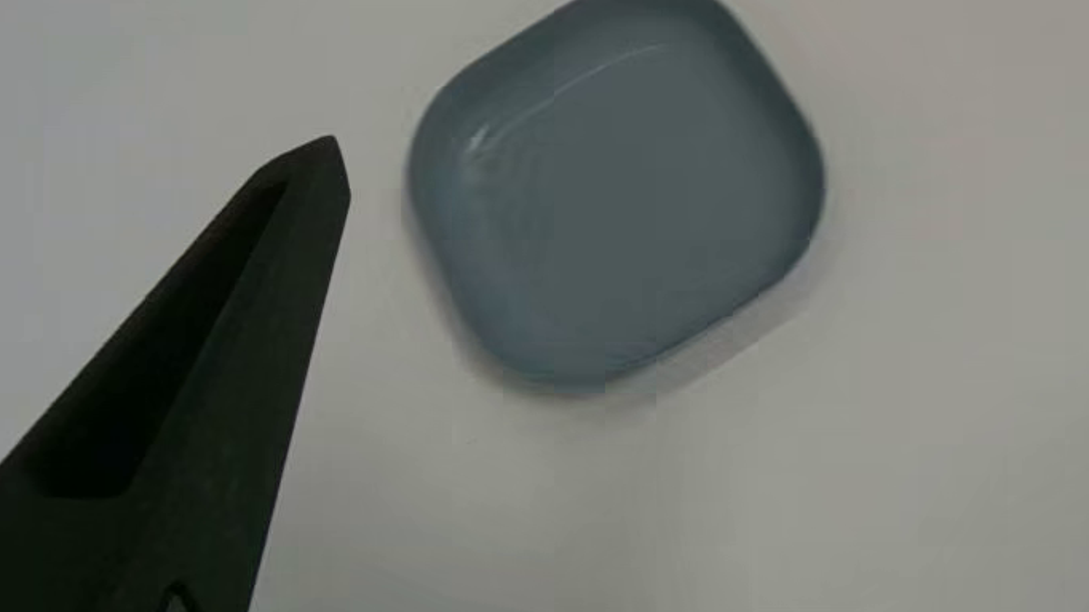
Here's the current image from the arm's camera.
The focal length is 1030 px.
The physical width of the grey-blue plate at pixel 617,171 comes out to 137 mm.
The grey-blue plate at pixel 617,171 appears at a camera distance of 374 mm.
